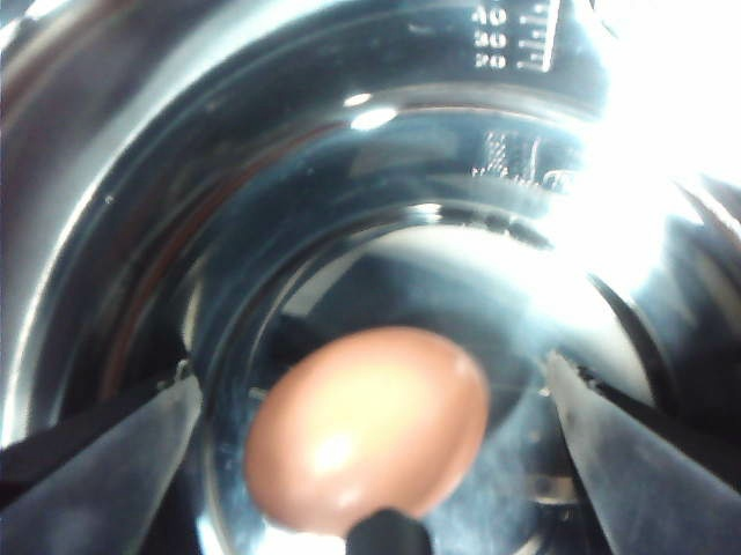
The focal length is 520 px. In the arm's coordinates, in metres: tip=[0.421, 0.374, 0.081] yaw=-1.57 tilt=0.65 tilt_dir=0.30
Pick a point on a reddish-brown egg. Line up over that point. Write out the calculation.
Reddish-brown egg: at (367, 426)
Spot straight below the gripper: (379, 376)
Gap right in the image: about 0.004 m
Gap up in the image: about -0.011 m
Image right, in the arm's axes = (cos(yaw), sin(yaw)) = (cos(-1.57), sin(-1.57)) = (0.001, -1.000)
Image up, in the arm's axes = (-sin(yaw), cos(yaw)) = (1.000, 0.001)
Move = gap right * image right + gap up * image up = 0.004 * (0.001, -1.000) + (-0.011) * (1.000, 0.001) = (-0.011, -0.004) m
Target = tip + move = (0.421, 0.374) + (-0.011, -0.004) = (0.410, 0.370) m
Distance to move = sqrt((-0.011)^2 + (-0.004)^2) = 0.012 m
Already lined up (within 0.02 m)? 0.012 < 0.02, so yes
